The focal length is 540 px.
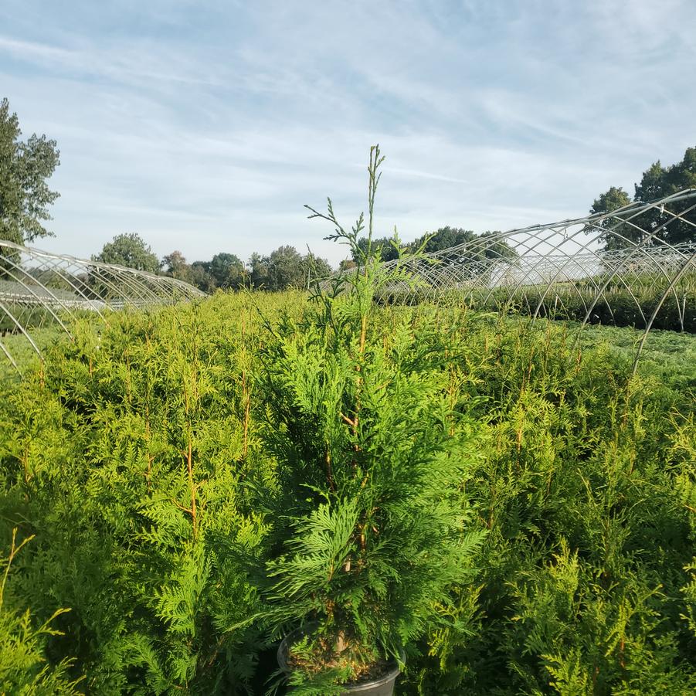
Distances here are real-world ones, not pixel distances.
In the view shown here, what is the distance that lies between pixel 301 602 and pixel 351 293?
140 cm

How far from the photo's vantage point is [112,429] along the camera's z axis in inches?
193

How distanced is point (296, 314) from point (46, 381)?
4517mm

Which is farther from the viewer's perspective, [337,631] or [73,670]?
[73,670]

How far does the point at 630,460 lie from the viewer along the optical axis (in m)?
4.01

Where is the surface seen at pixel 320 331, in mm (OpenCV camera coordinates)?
(-133, -83, 2670)

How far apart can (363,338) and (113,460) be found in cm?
279

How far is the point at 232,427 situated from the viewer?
16.3 feet

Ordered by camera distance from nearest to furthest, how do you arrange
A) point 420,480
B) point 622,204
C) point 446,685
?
point 420,480
point 446,685
point 622,204

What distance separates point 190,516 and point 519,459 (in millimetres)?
2580

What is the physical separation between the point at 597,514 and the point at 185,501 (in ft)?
8.24

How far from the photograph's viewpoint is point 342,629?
7.86 feet

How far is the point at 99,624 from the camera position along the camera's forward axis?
2732 mm

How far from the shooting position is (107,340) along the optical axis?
827 cm

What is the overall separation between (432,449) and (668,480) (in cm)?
245

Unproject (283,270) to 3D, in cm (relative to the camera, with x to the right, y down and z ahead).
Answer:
(-405, -488, 3434)

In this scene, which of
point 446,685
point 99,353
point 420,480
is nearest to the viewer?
point 420,480

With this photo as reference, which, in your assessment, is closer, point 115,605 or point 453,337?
point 115,605

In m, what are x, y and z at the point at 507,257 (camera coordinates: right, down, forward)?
(6.16, -3.48, 20.94)

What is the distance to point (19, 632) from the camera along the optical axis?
7.43ft

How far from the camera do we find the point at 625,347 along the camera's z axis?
11.7 metres

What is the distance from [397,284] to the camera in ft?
77.1

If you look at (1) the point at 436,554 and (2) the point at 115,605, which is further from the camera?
(2) the point at 115,605
